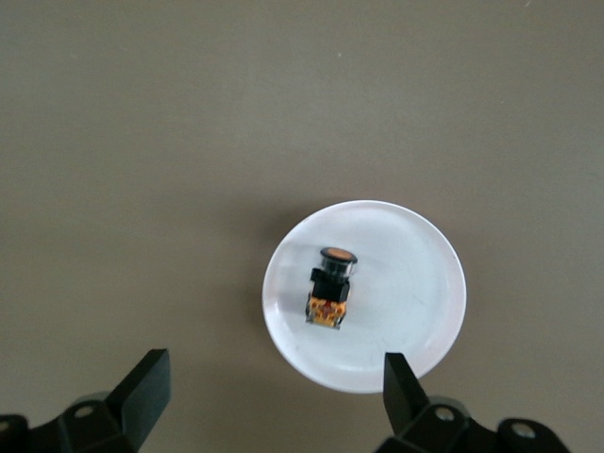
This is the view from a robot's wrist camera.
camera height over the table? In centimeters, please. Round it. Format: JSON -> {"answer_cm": 34}
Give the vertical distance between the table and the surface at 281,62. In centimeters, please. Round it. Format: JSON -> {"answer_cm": 0}
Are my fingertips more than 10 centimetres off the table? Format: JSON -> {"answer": true}
